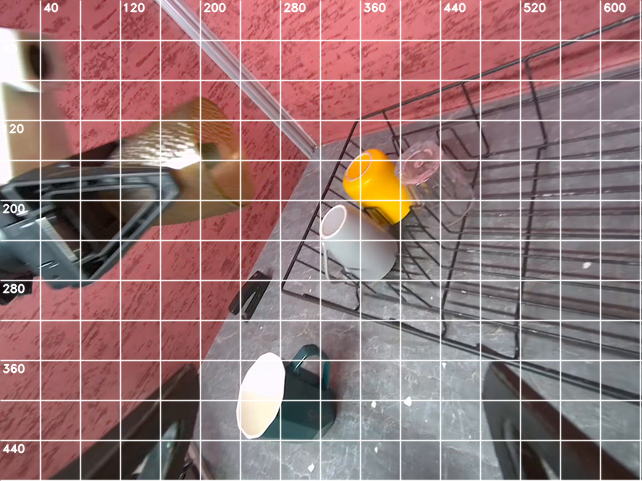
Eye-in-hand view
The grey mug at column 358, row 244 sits 12.0in from the gripper's fingertips.
